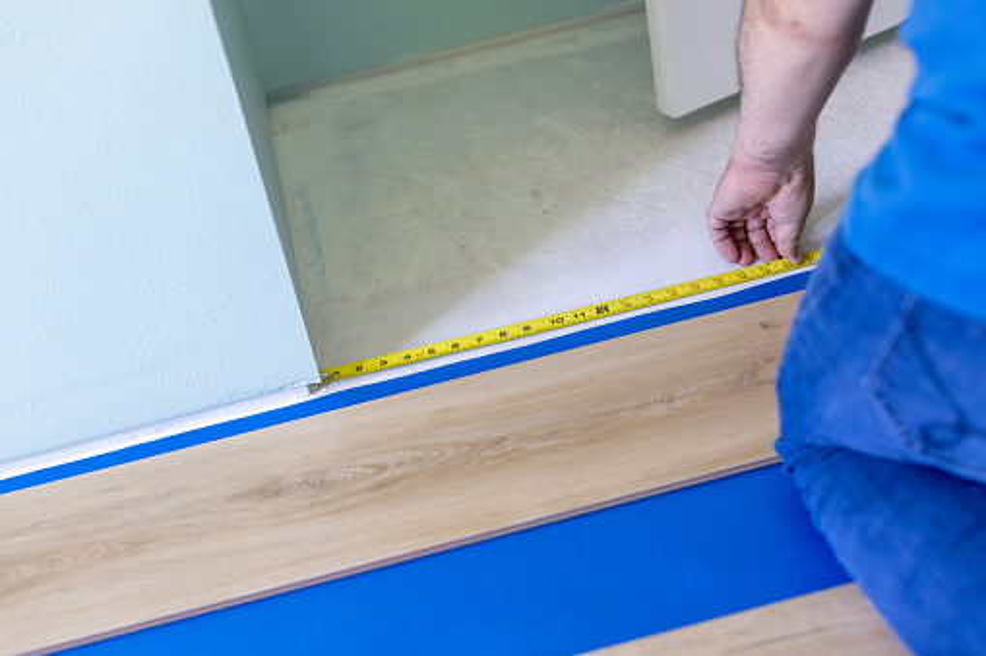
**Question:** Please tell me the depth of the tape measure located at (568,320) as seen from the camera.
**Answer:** 149.6 centimeters

